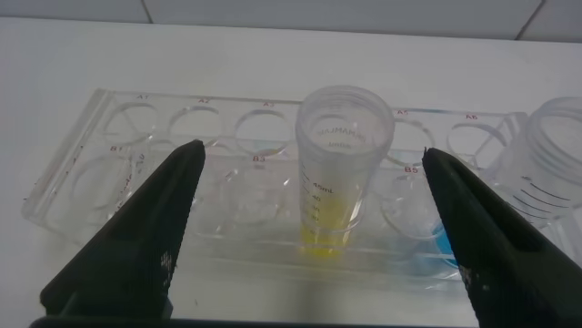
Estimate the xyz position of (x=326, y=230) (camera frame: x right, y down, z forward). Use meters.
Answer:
(0.018, 0.030, 0.140)

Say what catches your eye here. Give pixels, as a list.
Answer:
- clear rack [136, 173]

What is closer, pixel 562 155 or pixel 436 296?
pixel 562 155

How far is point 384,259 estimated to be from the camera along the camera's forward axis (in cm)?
18.8

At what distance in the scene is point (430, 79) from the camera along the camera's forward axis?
0.921 feet

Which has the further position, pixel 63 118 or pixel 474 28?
pixel 474 28

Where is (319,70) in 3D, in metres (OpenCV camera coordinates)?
(0.030, -0.096, 0.293)

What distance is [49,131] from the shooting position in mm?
261

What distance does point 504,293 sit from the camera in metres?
0.073

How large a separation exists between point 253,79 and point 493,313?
26.2 cm

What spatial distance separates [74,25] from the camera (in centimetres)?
34.9

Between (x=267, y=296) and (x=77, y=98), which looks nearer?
(x=267, y=296)

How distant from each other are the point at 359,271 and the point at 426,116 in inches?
5.54

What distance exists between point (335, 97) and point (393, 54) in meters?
0.241

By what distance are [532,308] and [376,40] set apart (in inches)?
11.99

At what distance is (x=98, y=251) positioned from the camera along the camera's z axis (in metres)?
0.071

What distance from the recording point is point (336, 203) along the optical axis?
0.111 metres

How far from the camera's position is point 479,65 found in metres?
0.291
